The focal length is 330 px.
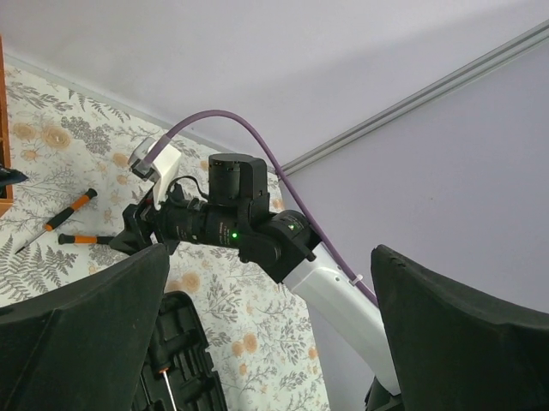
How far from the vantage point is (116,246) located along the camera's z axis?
470 mm

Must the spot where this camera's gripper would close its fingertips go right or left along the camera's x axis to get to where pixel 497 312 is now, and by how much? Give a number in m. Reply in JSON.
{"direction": "right", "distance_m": 0.054}

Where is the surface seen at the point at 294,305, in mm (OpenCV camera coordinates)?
(46, 243, 850)

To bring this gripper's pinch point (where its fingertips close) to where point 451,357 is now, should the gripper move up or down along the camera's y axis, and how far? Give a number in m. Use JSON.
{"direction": "down", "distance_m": 0.018}

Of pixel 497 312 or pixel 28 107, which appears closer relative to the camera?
pixel 497 312

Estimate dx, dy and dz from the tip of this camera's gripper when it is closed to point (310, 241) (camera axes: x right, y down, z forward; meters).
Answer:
(0.044, 0.018, 0.253)

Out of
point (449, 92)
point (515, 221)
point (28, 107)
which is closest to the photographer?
point (28, 107)

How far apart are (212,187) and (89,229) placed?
23.5 cm

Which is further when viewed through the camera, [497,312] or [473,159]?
[473,159]

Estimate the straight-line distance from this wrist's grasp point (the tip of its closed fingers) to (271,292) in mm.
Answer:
671

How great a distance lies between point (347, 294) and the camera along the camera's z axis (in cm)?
37.1

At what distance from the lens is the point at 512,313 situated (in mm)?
74

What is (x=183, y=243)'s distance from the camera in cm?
63.9

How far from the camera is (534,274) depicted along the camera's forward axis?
26.58 inches

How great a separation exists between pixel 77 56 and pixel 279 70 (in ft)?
1.166

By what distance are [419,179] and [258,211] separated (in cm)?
57.7

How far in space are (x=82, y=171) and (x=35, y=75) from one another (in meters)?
0.171

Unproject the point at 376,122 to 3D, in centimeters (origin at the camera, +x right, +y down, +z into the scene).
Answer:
(27.2, -24.2, 91.1)

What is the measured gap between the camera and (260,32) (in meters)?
0.572

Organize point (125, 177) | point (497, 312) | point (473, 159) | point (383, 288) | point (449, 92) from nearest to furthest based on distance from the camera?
point (497, 312), point (383, 288), point (125, 177), point (473, 159), point (449, 92)

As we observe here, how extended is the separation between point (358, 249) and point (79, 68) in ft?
2.412

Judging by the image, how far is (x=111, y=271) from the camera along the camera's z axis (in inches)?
4.24

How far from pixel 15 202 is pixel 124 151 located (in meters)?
0.209

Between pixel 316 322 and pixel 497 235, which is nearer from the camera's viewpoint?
pixel 497 235

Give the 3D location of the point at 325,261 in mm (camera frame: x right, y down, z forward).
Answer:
(56, 59, 382)

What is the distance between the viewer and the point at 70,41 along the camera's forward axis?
0.509m

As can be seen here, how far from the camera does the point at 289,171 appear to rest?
1061 mm
